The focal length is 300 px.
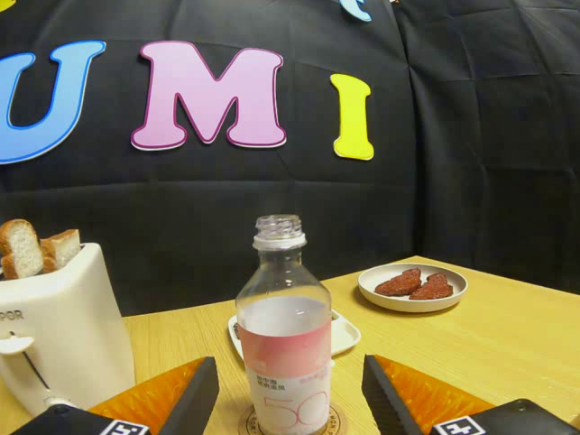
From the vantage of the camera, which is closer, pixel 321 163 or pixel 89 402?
pixel 89 402

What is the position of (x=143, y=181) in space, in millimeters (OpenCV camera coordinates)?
(-278, -83, 515)

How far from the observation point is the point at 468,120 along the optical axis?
2.991 feet

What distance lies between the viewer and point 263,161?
665 millimetres

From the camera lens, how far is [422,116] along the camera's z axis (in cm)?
104.2

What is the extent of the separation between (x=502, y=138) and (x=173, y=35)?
1069 mm

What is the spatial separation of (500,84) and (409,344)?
3.550 ft

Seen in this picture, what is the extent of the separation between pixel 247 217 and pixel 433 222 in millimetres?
749

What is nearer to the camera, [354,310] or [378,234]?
[354,310]

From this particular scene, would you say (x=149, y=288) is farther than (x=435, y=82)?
No

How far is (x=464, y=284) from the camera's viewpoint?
0.47m

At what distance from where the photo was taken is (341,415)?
0.21 meters

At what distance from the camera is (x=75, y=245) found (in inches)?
10.38

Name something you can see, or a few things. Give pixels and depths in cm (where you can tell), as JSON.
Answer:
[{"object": "plate", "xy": [376, 296], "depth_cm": 45.1}, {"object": "white square dish", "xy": [342, 333], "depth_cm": 36.8}, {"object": "wooden table", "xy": [522, 347], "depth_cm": 27.9}, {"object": "clear uncapped bottle", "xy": [284, 337]}, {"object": "white toaster", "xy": [49, 337]}]

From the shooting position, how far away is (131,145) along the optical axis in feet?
1.63

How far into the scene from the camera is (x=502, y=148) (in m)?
0.82

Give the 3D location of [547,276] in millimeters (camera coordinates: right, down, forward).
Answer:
(875, 205, 701)

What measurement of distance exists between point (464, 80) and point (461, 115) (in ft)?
0.59
